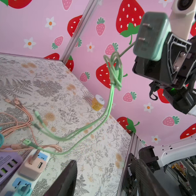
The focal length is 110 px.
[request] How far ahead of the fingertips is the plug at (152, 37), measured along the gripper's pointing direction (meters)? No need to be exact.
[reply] 0.08 meters more.
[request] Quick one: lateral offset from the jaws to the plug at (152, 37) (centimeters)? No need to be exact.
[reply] About 5 centimeters right.
